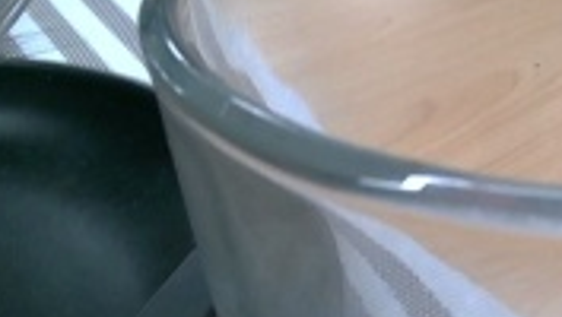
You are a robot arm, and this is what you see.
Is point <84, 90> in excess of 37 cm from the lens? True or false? false
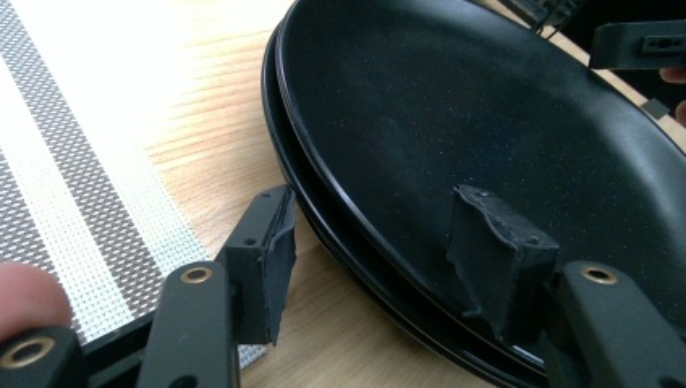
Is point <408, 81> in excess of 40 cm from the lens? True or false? false
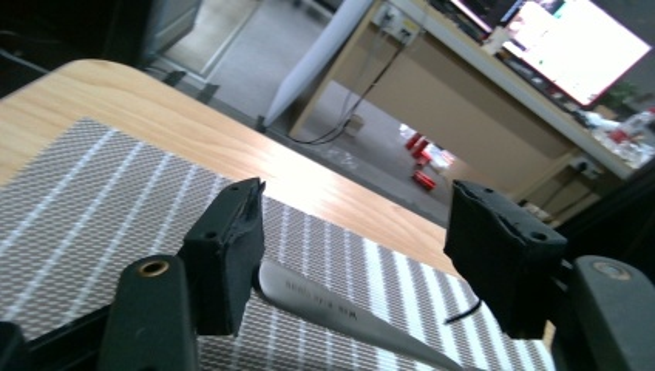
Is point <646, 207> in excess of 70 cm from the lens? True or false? true
